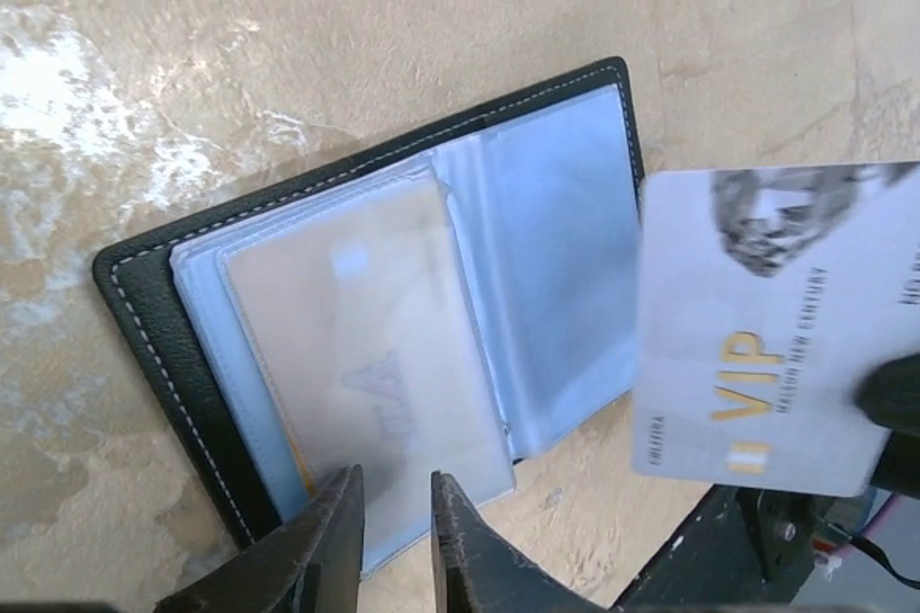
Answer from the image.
Is it true that the silvery credit card @ x=779, y=282 is anywhere but the left half of the image?
Yes.
To make the centring error on the silvery credit card @ x=779, y=282 worse, should the camera be rotated left or right?
Left.
